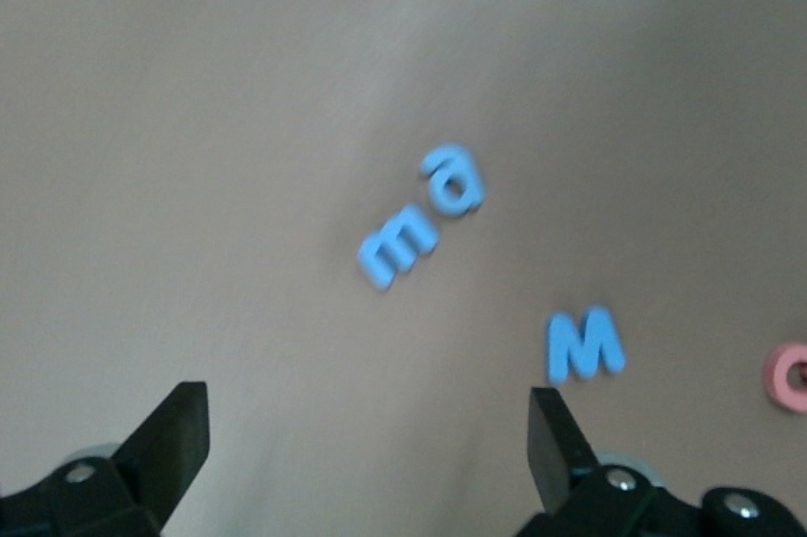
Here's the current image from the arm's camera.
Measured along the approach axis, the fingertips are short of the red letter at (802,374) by 111 mm.
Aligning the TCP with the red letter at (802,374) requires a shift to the right.
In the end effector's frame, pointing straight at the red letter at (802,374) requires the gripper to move down.
